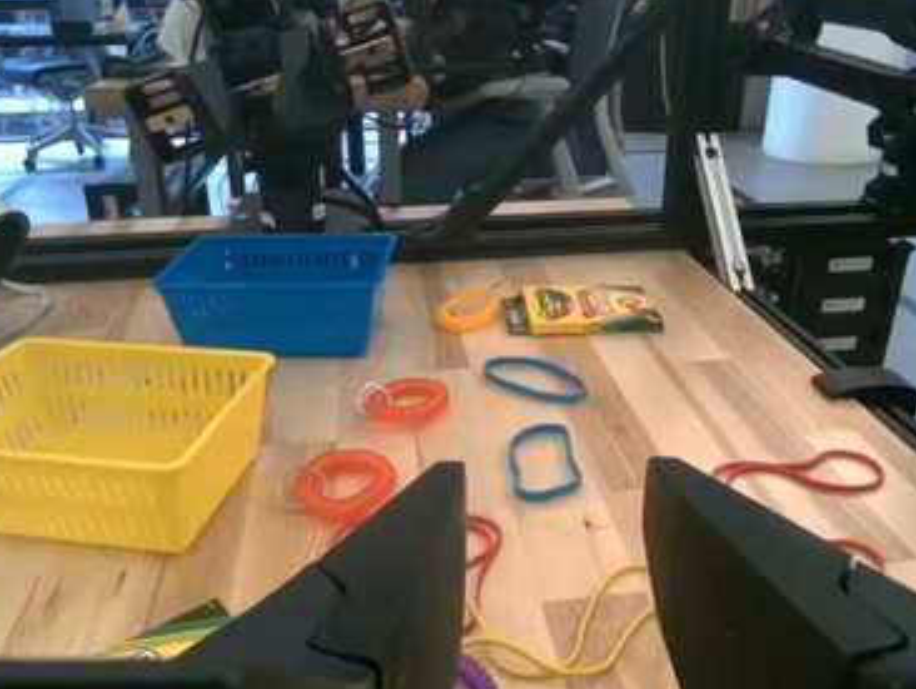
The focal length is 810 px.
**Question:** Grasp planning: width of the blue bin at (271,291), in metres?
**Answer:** 0.146m

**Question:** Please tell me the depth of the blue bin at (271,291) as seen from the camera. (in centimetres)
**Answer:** 53.5cm

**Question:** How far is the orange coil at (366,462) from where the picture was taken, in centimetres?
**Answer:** 43.4cm

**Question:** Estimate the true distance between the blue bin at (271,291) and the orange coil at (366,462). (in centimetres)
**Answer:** 16.1cm

